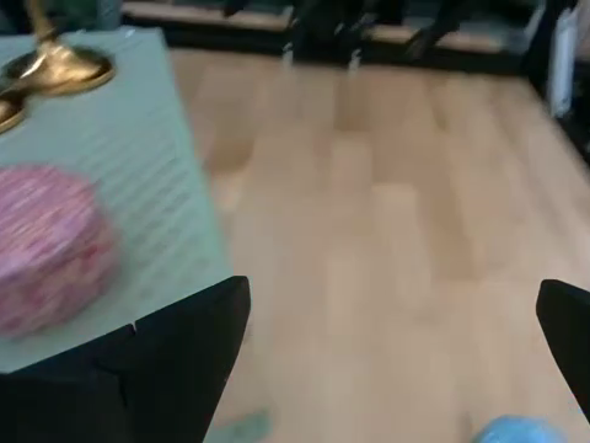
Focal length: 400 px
For alignment with the pink patterned tin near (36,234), how should the TCP move sideways and vertically in the tool frame? Give it in millimeters. A rough figure will do. Number only. Use signs: + is left and down.
+119, -7
Along the tool's pointing axis, how far past the tip is the pink patterned tin? Give it in millimeters. A rough figure will do. Number only.
28
